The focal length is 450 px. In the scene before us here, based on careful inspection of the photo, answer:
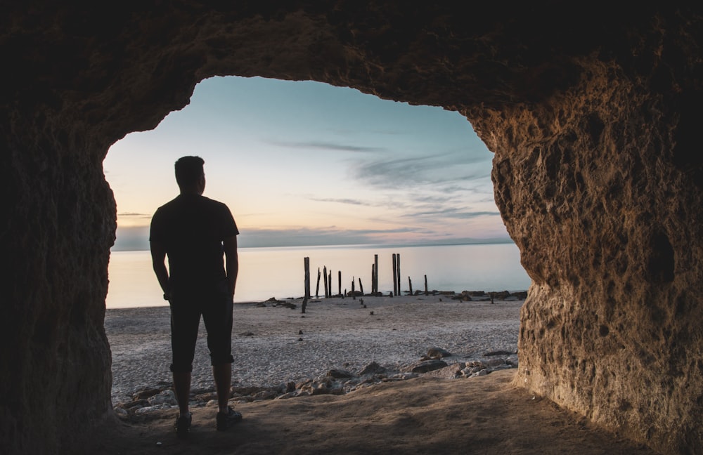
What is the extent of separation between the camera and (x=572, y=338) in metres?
4.04

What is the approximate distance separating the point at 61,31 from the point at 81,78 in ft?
1.53

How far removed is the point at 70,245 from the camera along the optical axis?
338 centimetres

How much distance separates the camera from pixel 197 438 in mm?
3627

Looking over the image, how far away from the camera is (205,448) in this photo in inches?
135

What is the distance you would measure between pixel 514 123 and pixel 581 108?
2.87ft

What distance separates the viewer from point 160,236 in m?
3.60

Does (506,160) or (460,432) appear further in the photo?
(506,160)

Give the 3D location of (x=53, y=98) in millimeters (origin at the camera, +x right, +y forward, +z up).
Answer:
(-2035, 3096, 880)

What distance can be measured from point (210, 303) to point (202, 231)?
575 millimetres

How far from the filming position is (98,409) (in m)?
3.73

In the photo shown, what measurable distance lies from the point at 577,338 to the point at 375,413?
196 cm

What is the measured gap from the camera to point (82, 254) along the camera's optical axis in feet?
11.7

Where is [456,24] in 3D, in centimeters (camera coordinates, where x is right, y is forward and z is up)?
(73, 314, 140)

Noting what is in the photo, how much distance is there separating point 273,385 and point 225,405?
3862mm

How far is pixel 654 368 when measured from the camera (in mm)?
3189

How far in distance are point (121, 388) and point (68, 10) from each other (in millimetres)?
6913

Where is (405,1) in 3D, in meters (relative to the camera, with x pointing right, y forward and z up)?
(0.35, 2.97, 1.48)

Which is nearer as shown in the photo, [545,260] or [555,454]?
[555,454]

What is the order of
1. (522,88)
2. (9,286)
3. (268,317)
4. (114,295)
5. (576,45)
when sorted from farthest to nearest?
(114,295) > (268,317) > (522,88) > (576,45) > (9,286)

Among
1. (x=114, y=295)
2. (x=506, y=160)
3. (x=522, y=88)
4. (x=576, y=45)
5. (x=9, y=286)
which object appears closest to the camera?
(x=9, y=286)

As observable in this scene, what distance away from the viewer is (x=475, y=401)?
4.42m

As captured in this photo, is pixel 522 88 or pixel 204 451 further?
pixel 522 88
